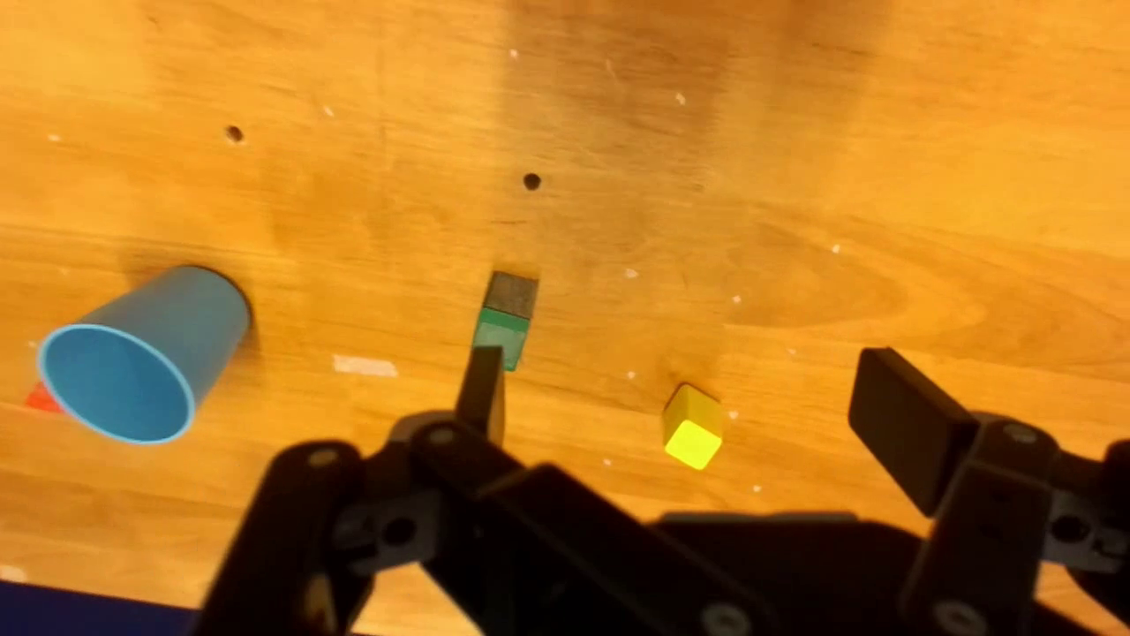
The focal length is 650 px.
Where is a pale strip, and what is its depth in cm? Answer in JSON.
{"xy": [364, 364], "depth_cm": 42.2}
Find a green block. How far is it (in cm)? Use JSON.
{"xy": [506, 322], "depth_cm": 35.7}
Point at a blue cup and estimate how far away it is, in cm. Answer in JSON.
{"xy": [163, 344], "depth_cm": 32.3}
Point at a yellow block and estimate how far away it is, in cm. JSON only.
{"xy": [692, 428], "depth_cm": 38.5}
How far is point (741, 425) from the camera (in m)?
0.423
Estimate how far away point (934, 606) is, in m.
0.070
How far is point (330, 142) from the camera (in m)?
0.348
